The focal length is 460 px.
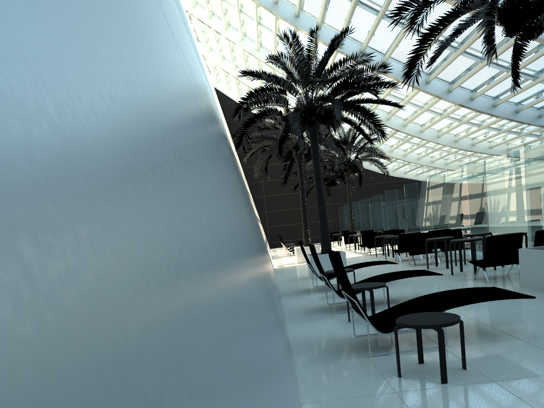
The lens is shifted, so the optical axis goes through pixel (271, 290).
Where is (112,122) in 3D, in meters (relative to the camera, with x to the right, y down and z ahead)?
(-0.29, -0.31, 0.84)

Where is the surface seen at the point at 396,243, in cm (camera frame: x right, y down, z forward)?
(515, -194, 1924)

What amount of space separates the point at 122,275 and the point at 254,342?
1350 millimetres

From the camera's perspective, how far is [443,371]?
3.93 meters

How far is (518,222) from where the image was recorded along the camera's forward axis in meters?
11.2

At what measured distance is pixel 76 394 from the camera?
398 millimetres

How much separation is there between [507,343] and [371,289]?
6.75 ft

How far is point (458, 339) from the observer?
17.2 feet

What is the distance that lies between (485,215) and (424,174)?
2588 centimetres

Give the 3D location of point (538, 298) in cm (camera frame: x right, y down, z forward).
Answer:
(398, 12, 692)

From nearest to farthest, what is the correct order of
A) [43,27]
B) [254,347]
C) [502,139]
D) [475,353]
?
[43,27]
[254,347]
[475,353]
[502,139]

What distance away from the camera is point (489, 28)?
20.1ft

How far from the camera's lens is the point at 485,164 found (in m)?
12.5

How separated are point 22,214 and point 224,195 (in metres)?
3.00

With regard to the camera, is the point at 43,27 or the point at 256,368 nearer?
the point at 43,27

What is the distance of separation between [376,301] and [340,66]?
7.67 meters

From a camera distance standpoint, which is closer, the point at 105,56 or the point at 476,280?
the point at 105,56

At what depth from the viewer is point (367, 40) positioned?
1706 centimetres

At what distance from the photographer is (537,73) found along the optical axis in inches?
617

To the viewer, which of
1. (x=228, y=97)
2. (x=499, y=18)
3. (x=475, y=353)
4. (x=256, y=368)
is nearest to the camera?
(x=256, y=368)

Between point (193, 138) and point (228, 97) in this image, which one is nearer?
point (193, 138)

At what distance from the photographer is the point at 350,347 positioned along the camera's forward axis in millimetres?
5440

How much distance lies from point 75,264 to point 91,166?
222mm
